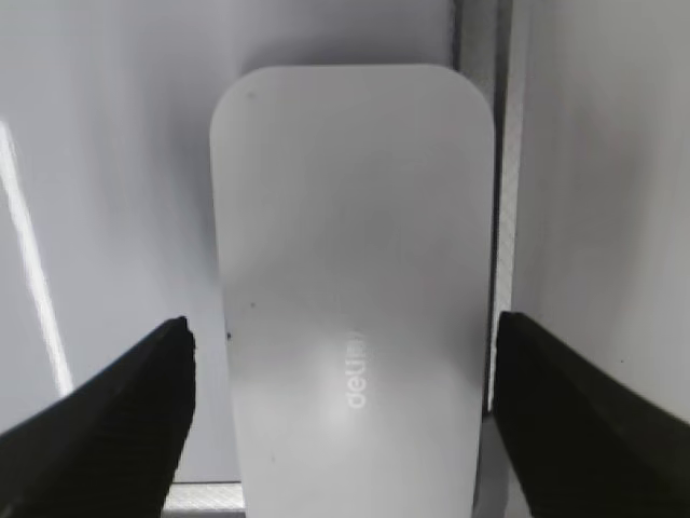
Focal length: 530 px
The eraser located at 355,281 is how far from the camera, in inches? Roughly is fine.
About 5 in from the camera.
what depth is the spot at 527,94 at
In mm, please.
Around 149 mm.
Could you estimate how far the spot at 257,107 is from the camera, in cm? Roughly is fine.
About 11 cm.
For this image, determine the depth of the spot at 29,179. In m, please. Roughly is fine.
About 0.16 m.
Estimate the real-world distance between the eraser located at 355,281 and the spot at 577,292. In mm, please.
They're about 83 mm apart.
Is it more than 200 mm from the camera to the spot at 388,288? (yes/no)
No
